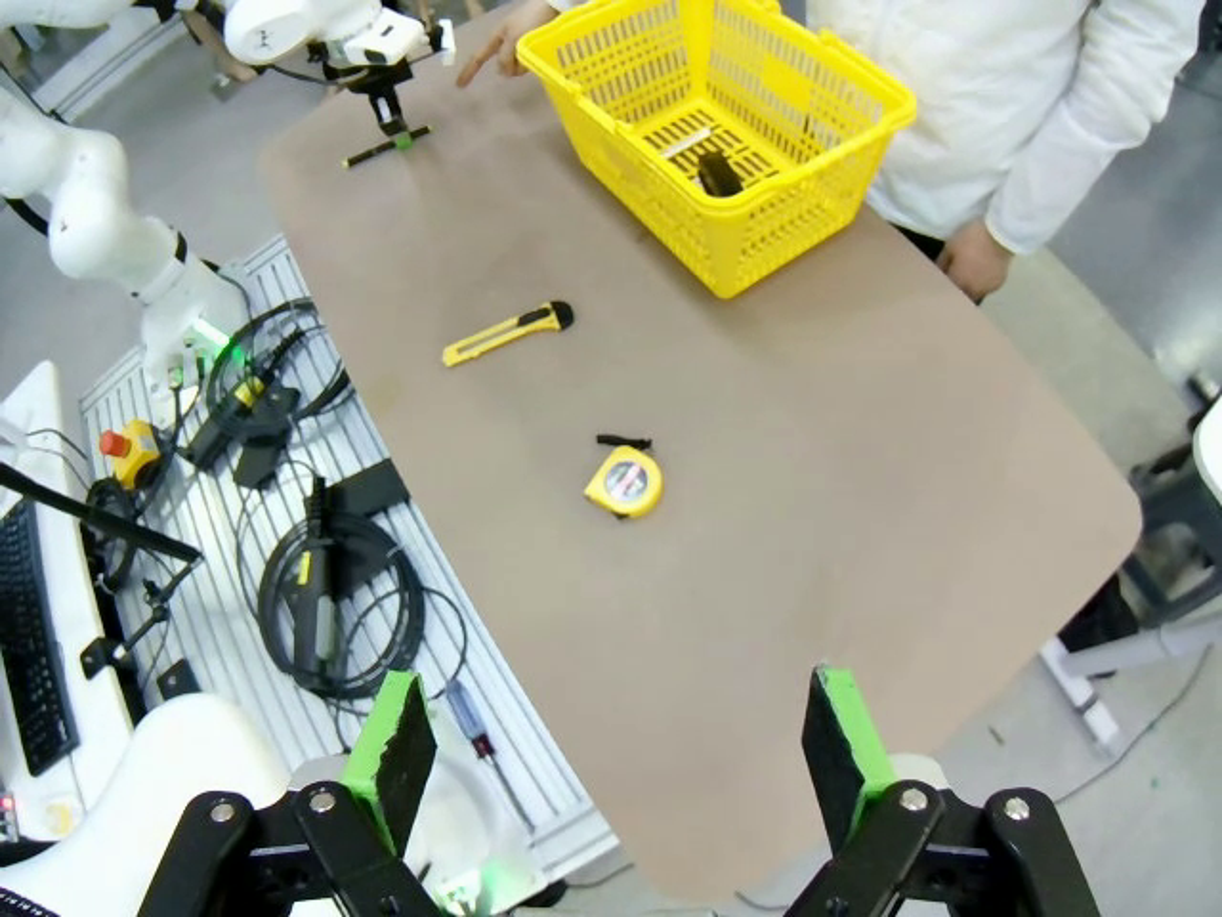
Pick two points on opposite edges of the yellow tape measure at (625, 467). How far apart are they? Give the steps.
Physical size ≈ 7.1 cm
Opposite edges: (620, 516), (629, 440)
Size in pixels = sqrt((629 - 620)^2 + (516 - 440)^2) = 77 px
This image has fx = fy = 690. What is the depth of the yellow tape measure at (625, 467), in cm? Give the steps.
Distance = focal length * physical size / size in pixels = 690 * 7.1 / 77 = 63.6 cm
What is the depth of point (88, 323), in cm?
211.9
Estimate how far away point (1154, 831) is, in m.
1.144
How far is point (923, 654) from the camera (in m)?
0.548
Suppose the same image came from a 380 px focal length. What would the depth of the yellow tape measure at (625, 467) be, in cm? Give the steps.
Distance = focal length * physical size / size in pixels = 380 * 7.1 / 77 = 35.0 cm
